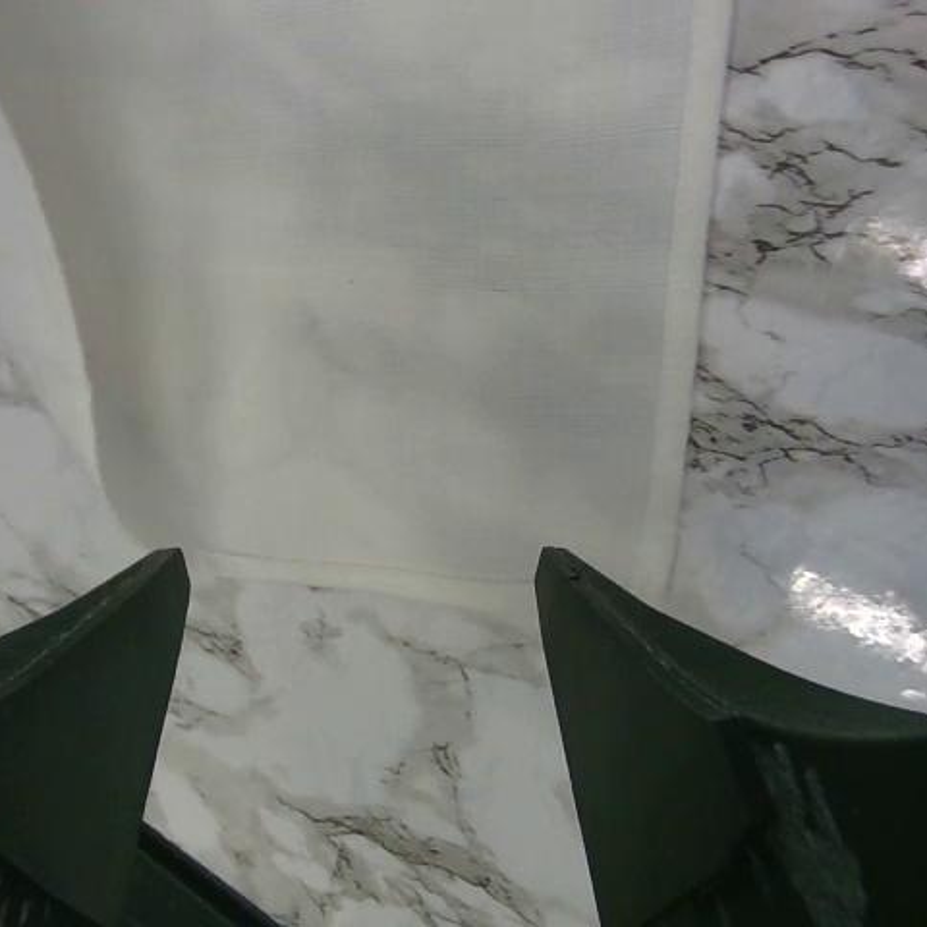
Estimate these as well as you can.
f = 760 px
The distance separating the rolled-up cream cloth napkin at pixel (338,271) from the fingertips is 5in.
